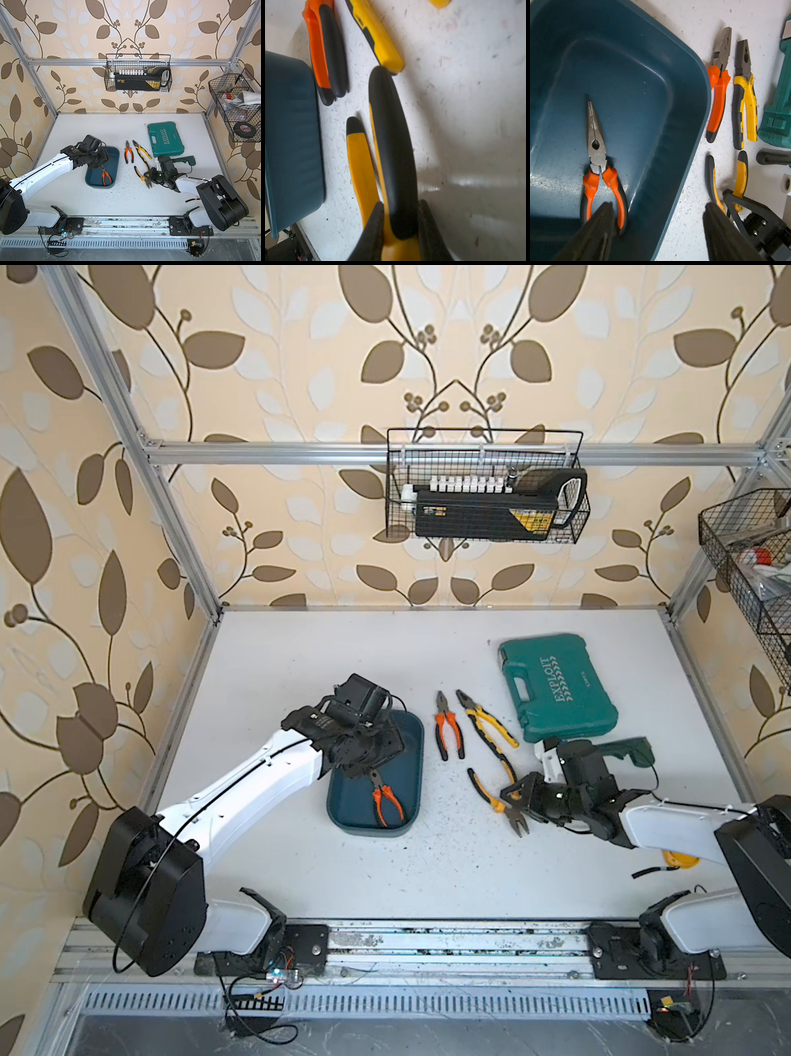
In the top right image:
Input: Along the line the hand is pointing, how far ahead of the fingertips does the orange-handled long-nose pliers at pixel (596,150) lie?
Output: About 77 mm.
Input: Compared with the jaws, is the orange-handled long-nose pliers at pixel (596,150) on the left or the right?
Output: Left.
